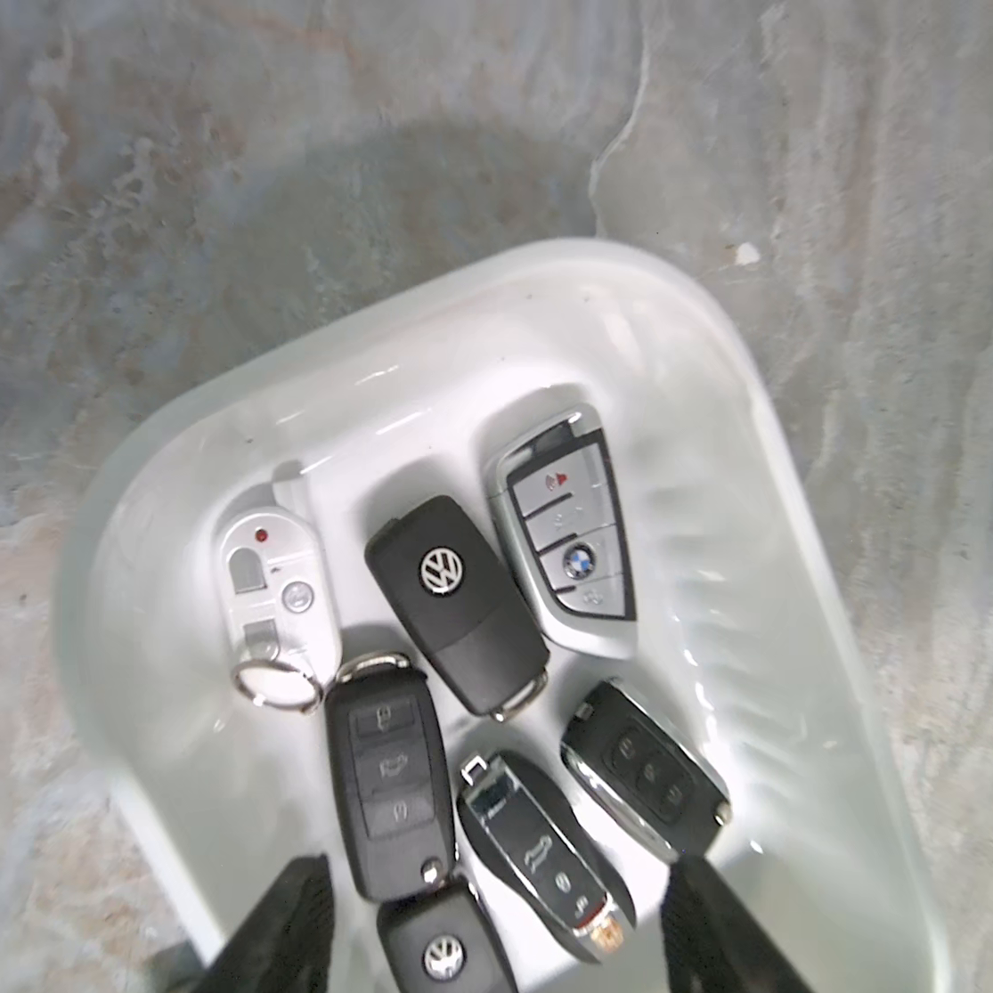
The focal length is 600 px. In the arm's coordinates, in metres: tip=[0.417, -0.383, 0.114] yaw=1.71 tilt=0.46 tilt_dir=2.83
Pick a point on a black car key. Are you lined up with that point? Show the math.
Black car key: pixel (453, 595)
Spot straight below the gripper: (434, 707)
Gap right in the image ≈ 0.005 m
Gap up in the image ≈ 0.032 m
Image right, in the arm's axes = (cos(yaw), sin(yaw)) = (cos(1.71), sin(1.71)) = (-0.139, 0.990)
Image up, in the arm's axes = (-sin(yaw), cos(yaw)) = (-0.990, -0.139)
Move = gap right · image right + gap up · image up = 0.005 · (-0.139, 0.990) + 0.032 · (-0.990, -0.139) = (-0.032, 0.001) m
New position = tip + move = (0.417, -0.383) + (-0.032, 0.001) = (0.385, -0.382) m
Length of the move = √((-0.032)² + 0.001²) = 0.032 m
Lined up (within 0.02 m)? 0.032 ≥ 0.02, so no
